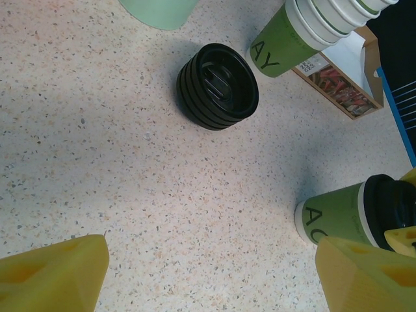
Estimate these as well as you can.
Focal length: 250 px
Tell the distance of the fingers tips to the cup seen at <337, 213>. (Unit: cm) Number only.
23.9
